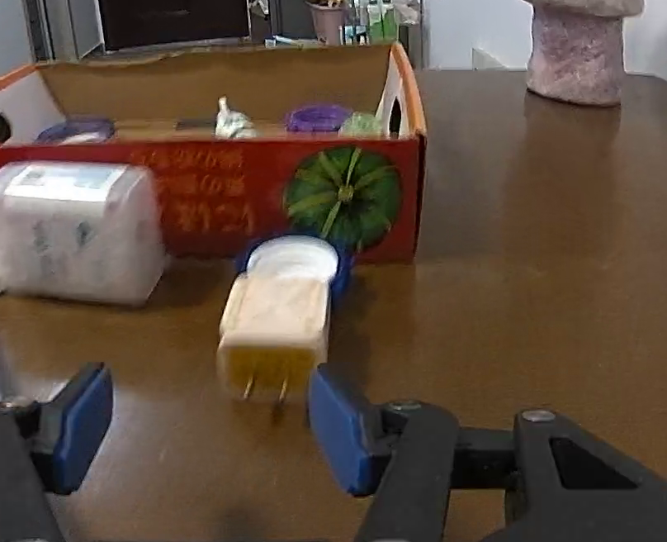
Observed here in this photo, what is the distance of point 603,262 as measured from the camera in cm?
32.9

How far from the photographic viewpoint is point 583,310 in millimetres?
291

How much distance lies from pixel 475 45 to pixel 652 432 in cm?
150.7

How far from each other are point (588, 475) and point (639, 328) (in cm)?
21.9

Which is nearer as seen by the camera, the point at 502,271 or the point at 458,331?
the point at 458,331

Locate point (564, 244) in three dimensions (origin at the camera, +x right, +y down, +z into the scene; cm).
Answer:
(13.7, -1.3, 34.6)

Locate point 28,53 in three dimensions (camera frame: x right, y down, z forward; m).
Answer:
(-1.800, -1.311, 3.194)

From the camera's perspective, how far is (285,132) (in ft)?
1.638

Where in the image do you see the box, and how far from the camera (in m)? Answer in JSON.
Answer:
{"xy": [196, 205], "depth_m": 0.312}

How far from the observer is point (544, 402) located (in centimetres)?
23.8

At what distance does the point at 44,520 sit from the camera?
65mm

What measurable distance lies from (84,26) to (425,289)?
15.302ft

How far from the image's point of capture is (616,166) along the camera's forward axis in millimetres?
445

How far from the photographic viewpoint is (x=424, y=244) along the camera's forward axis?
0.345 m

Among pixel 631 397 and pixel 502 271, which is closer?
pixel 631 397

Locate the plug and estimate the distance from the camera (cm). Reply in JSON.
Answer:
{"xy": [278, 325], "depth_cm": 22.9}

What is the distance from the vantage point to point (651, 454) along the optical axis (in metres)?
0.210

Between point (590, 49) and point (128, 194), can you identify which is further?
point (590, 49)

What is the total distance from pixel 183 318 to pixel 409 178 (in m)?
0.129
